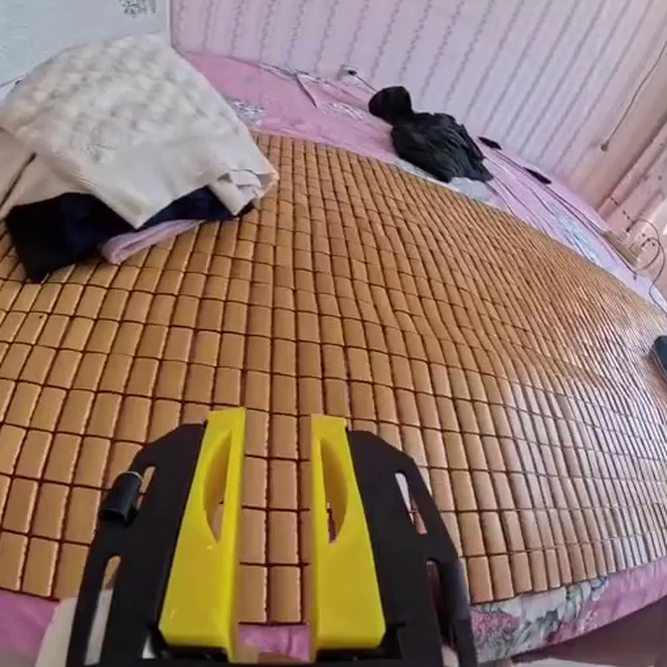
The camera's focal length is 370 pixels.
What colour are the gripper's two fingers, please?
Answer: The gripper's two fingers are yellow.
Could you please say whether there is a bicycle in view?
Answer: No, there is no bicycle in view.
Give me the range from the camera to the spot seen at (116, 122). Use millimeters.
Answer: 316mm
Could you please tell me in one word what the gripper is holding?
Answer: Nothing
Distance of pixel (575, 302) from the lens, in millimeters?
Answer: 762mm
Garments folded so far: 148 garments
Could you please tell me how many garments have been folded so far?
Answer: 148 garments
